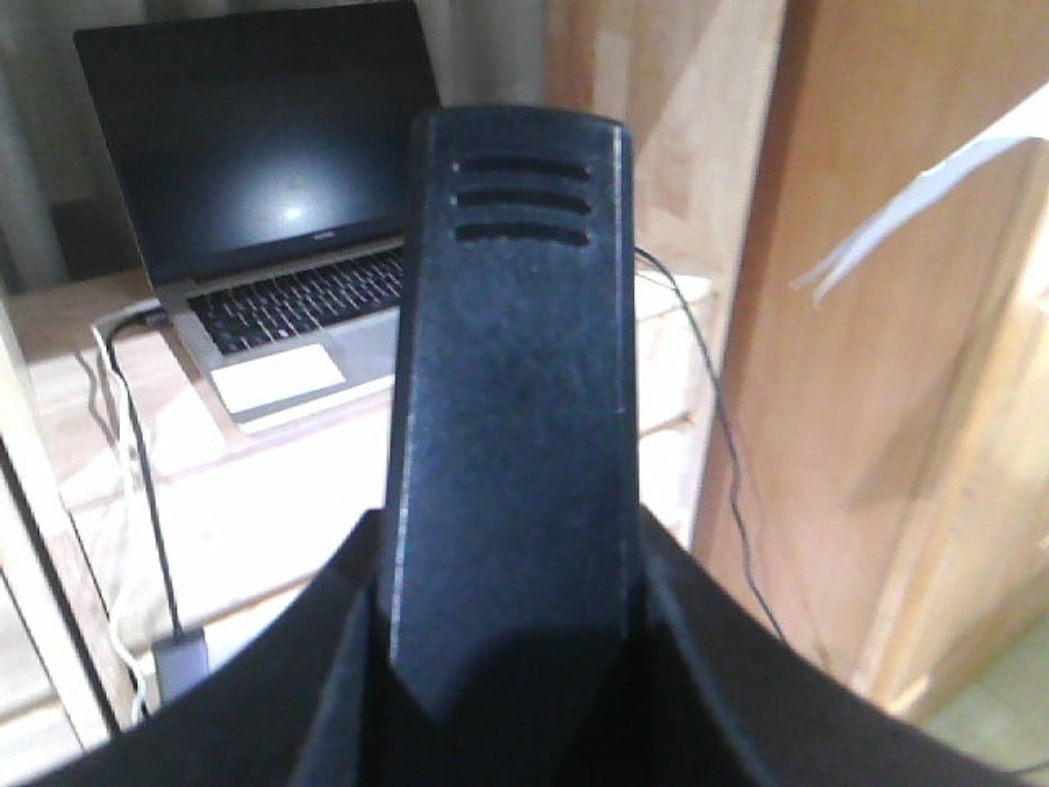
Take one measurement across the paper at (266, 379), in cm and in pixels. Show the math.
Actual size ≈ 8.3 cm
Opposite edges: (220, 393), (331, 361)
Apparent size = sqrt((331 - 220)^2 + (393 - 361)^2) = 116 px
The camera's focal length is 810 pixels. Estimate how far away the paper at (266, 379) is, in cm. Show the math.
Distance = focal length * actual size / apparent size = 810 * 8.3 / 116 = 58.0 cm
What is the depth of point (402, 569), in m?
0.09
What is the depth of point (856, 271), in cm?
79.1
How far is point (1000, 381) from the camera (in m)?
0.76
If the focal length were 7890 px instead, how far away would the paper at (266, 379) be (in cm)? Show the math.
Distance = focal length * actual size / apparent size = 7890 * 8.3 / 116 = 564.5 cm
